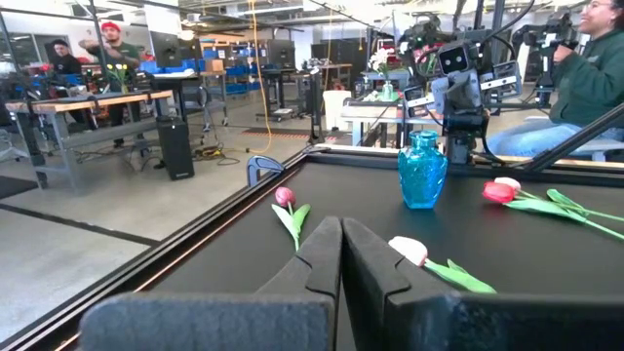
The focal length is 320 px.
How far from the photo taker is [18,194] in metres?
3.17

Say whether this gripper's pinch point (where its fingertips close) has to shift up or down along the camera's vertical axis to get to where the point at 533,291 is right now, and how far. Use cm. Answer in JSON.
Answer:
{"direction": "down", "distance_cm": 10.3}

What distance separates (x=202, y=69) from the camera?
4.90 metres

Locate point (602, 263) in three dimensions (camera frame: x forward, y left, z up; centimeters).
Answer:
(37.7, -34.8, -10.3)

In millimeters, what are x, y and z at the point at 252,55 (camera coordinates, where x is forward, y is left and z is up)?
(5439, 1071, 2126)

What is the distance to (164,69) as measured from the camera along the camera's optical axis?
4.26m

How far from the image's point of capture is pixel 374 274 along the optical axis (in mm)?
67

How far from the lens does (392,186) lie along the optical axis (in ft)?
2.10

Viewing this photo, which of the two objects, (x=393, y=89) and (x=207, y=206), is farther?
(x=207, y=206)

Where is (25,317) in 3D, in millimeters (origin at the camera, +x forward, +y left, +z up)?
(1557, 1433, -692)

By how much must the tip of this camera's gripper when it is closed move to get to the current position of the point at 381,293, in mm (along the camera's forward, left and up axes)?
(-46, -4, -4)

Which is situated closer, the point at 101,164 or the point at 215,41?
the point at 101,164

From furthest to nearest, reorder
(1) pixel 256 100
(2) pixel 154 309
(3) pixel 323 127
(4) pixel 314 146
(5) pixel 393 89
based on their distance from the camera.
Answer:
(1) pixel 256 100
(3) pixel 323 127
(5) pixel 393 89
(4) pixel 314 146
(2) pixel 154 309

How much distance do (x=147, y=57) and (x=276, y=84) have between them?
213.6cm

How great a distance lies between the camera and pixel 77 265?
195.3 cm

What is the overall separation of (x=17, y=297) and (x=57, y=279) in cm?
17.8

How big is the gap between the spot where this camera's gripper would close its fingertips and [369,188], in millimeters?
533

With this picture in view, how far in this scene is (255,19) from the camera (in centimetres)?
515.0

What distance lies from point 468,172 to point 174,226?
2.27 meters

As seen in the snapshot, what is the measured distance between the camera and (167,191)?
3.12 m

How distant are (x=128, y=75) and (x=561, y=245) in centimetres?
431.8

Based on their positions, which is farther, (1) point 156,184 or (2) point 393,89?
(1) point 156,184

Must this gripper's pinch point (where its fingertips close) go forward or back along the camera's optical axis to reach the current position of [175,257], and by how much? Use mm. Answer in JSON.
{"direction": "forward", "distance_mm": 312}

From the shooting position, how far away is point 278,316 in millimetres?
34

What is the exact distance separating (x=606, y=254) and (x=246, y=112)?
5967 millimetres

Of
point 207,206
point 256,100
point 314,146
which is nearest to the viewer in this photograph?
point 314,146

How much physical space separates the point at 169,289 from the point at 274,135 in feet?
16.30
